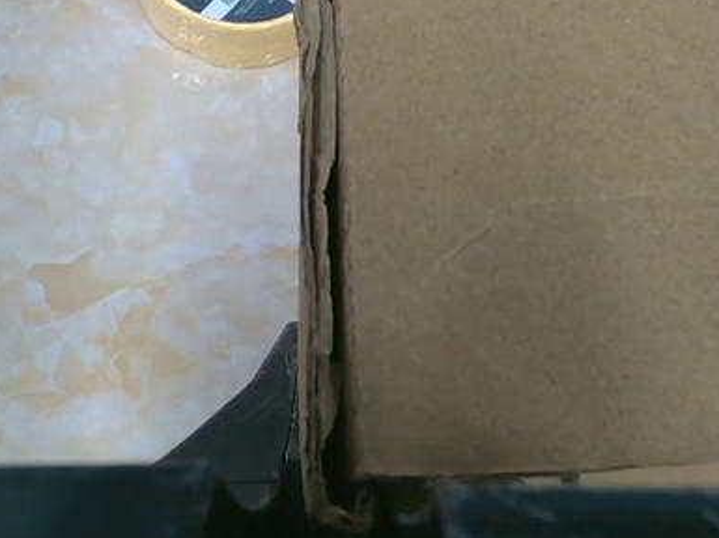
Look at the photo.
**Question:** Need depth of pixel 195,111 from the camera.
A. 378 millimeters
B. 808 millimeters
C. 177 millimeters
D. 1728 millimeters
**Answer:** A. 378 millimeters

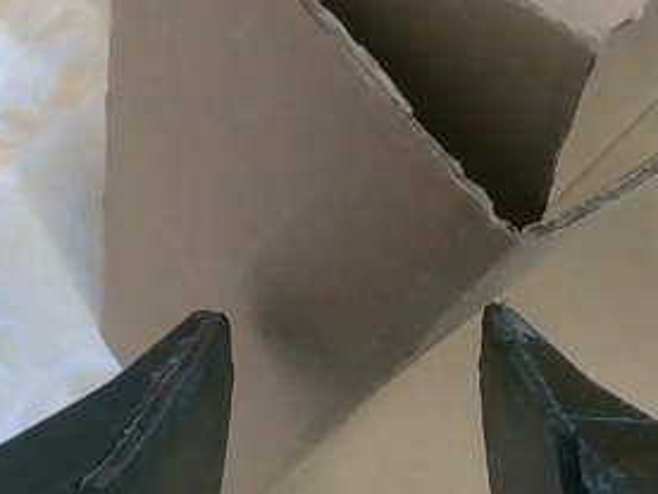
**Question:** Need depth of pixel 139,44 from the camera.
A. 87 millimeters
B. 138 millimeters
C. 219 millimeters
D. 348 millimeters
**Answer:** B. 138 millimeters

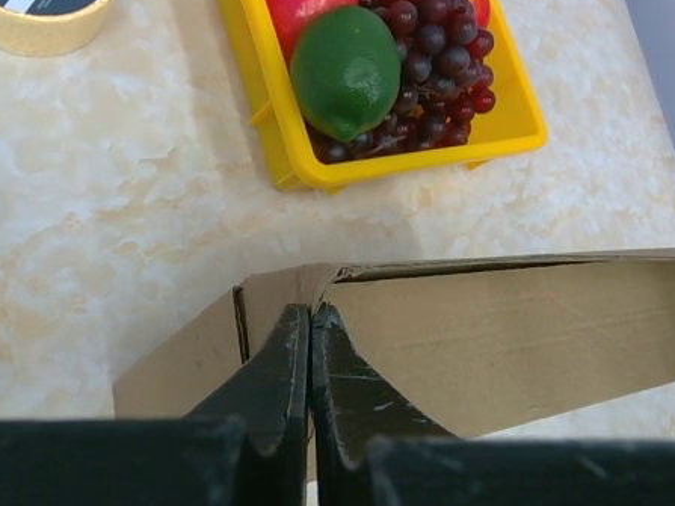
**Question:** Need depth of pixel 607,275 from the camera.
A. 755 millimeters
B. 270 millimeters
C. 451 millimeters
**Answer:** B. 270 millimeters

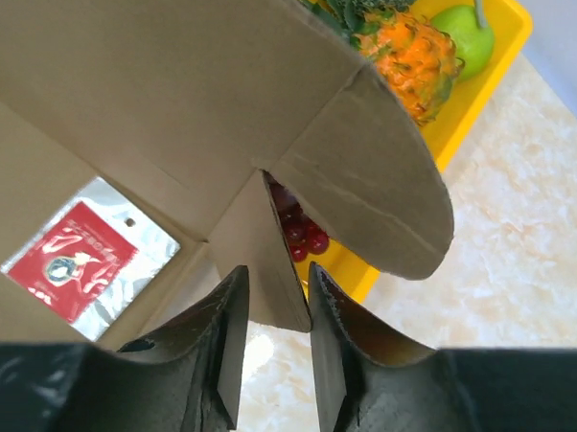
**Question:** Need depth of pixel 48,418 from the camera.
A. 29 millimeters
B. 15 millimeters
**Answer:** A. 29 millimeters

